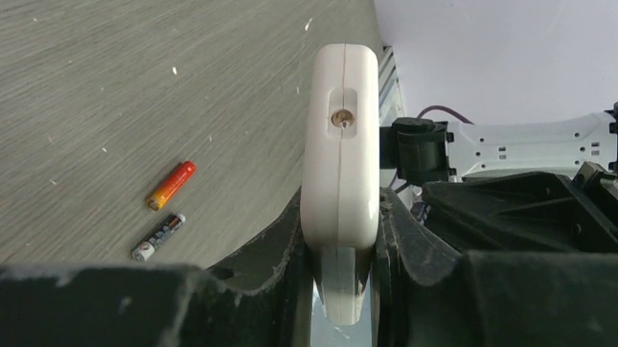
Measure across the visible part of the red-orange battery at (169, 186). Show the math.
Real span ≈ 4.2 cm
Edges: (151, 207), (191, 163)
Span in pixels = √((191 - 151)² + (207 - 163)²) = 59 px
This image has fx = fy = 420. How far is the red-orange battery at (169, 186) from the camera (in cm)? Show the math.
Depth = focal length × real span / span in pixels = 420 × 4.2 / 59 = 29.9 cm
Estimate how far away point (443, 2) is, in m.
0.76
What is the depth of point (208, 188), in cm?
33.4
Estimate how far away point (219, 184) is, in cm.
34.7
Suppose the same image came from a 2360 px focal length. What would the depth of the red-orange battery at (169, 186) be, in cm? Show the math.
Depth = focal length × real span / span in pixels = 2360 × 4.2 / 59 = 168.0 cm
